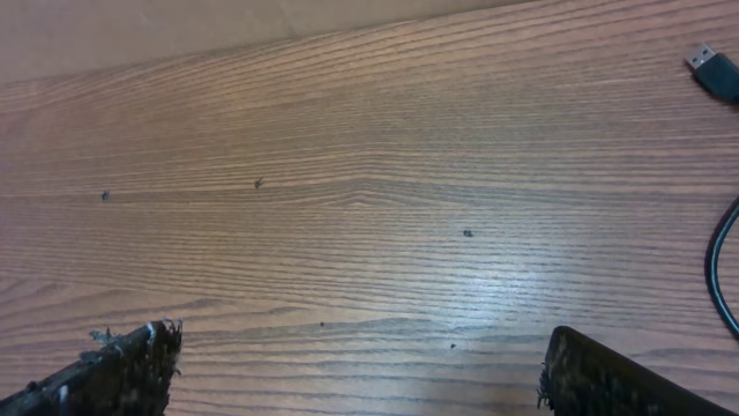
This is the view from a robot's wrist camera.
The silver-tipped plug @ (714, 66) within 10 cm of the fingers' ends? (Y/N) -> N
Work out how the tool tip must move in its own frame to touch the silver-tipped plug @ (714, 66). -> right: 22.3 cm, then up: 5.4 cm, then forward: 18.5 cm
